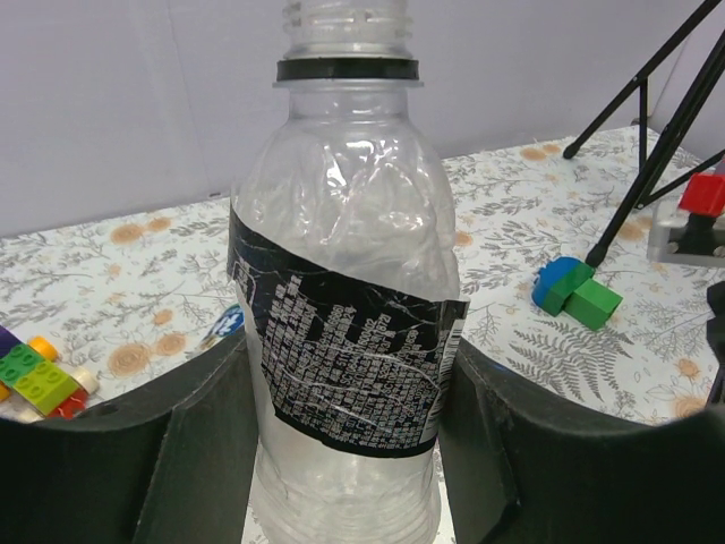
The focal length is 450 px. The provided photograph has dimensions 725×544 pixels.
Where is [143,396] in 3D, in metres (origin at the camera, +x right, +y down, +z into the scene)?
(-0.040, 0.023, 0.083)

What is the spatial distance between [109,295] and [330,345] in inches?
18.98

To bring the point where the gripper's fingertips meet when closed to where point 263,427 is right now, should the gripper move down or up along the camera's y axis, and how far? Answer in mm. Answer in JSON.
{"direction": "down", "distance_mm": 22}

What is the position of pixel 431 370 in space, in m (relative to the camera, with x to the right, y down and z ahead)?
(0.018, 0.021, 0.102)

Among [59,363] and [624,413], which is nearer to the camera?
[624,413]

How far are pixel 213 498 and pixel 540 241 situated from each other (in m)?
0.548

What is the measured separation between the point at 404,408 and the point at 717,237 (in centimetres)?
20.2

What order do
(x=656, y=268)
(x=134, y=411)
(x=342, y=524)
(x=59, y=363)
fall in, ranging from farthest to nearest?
(x=656, y=268) > (x=59, y=363) > (x=342, y=524) > (x=134, y=411)

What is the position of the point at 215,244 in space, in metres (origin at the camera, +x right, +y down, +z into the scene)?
(-0.172, -0.040, 0.554)

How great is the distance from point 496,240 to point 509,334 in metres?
0.149

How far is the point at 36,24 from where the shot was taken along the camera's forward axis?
1.436ft

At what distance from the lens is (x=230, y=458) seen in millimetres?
101

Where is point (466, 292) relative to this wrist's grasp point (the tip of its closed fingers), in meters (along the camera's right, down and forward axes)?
(0.128, 0.001, 0.350)

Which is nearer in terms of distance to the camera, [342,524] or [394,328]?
[394,328]

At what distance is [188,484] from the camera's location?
2.99 inches

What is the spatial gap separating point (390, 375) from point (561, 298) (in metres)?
0.412

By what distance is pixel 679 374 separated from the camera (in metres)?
0.425

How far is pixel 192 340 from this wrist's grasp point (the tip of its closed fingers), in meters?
0.347

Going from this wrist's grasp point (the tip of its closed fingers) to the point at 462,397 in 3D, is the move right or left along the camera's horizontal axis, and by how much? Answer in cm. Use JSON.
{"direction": "right", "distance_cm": 2.6}

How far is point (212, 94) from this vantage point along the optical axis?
538 millimetres

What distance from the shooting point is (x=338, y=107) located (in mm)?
92

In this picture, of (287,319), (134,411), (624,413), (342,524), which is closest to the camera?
(134,411)

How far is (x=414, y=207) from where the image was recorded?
9.2cm

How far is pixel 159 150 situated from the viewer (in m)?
0.560

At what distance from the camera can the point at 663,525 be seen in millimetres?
41

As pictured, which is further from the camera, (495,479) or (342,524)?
(342,524)
